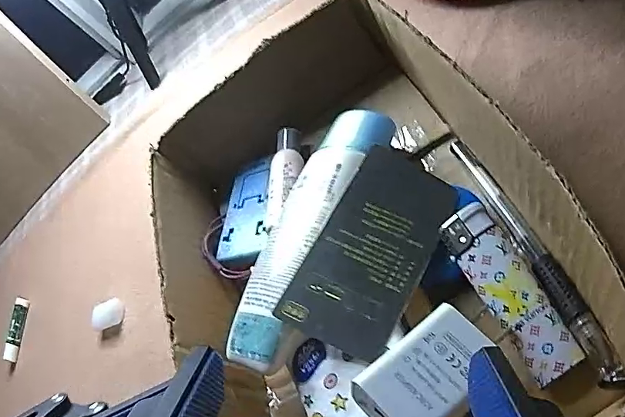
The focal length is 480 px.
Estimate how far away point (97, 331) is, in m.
0.351
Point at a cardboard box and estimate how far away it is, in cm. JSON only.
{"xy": [351, 52], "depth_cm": 29.1}
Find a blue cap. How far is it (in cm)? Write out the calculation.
Position in the image: (356, 129)
Endpoints: (329, 127), (394, 133)
Size in the image = √((394 - 329)² + (133 - 127)²) = 65 px
Real size ≈ 3.5 cm
Depth = focal length · real size / size in the image = 480 · 3.5 / 65 = 25.8 cm
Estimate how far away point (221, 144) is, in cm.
31.2
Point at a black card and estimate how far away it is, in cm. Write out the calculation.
Position in the image: (347, 296)
Endpoints: (324, 228), (420, 279)
Size in the image = √((420 - 324)² + (279 - 228)²) = 109 px
Real size ≈ 4.9 cm
Depth = focal length · real size / size in the image = 480 · 4.9 / 109 = 21.6 cm
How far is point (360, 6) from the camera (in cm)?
26.5
